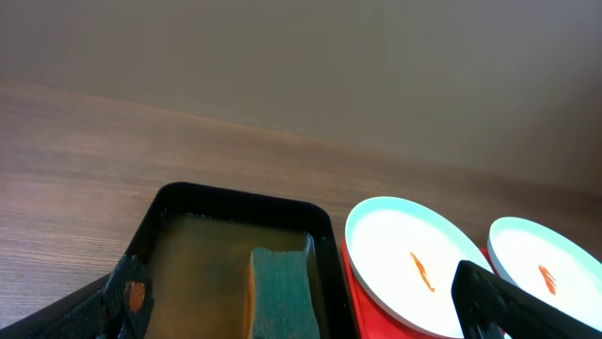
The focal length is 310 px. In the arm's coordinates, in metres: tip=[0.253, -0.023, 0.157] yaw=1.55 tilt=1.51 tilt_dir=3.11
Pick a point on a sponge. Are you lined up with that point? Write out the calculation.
Sponge: pixel (280, 316)
Going straight down, the gripper lands: below the image
Offset right in the image ≈ 0.021 m
Offset up in the image ≈ 0.084 m
Image right, in the arm's axes = (cos(yaw), sin(yaw)) = (cos(1.55), sin(1.55)) = (0.021, 1.000)
Image up, in the arm's axes = (-sin(yaw), cos(yaw)) = (-1.000, 0.021)
Move = offset right * image right + offset up * image up = 0.021 * (0.021, 1.000) + 0.084 * (-1.000, 0.021) = (-0.084, 0.023) m
New position = tip + move = (0.253, -0.023) + (-0.084, 0.023) = (0.169, 0.000) m
Distance to move = sqrt((-0.084)^2 + 0.023^2) = 0.087 m
Lined up (within 0.02 m)? 0.087 >= 0.02, so no
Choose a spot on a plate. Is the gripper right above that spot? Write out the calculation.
Plate: pixel (406, 241)
Going straight down, the gripper lands: below the image
Offset right in the image ≈ 0.176 m
Offset up in the image ≈ 0.224 m
Image right, in the arm's axes = (cos(yaw), sin(yaw)) = (cos(1.55), sin(1.55)) = (0.021, 1.000)
Image up, in the arm's axes = (-sin(yaw), cos(yaw)) = (-1.000, 0.021)
Move = offset right * image right + offset up * image up = 0.176 * (0.021, 1.000) + 0.224 * (-1.000, 0.021) = (-0.220, 0.181) m
New position = tip + move = (0.253, -0.023) + (-0.220, 0.181) = (0.033, 0.158) m
Distance to move = sqrt((-0.220)^2 + 0.181^2) = 0.285 m
Lined up (within 0.02 m)? 0.285 >= 0.02, so no
